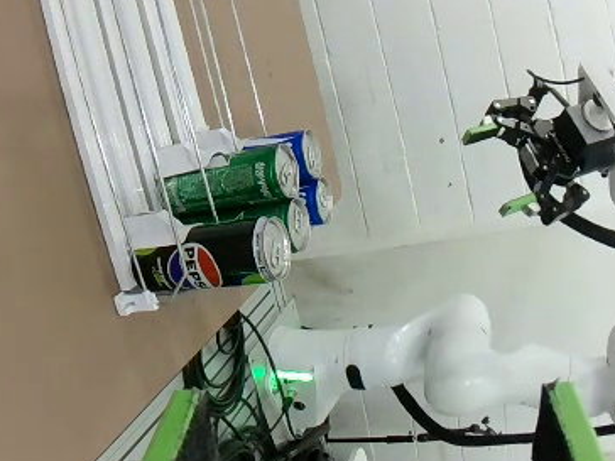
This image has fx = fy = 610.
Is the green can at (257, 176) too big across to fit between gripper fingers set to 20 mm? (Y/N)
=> Y
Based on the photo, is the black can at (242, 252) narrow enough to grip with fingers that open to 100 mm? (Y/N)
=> Y
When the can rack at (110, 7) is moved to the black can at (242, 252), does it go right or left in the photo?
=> right
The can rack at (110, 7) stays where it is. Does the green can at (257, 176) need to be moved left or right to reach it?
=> left
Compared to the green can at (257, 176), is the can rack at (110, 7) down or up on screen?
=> up
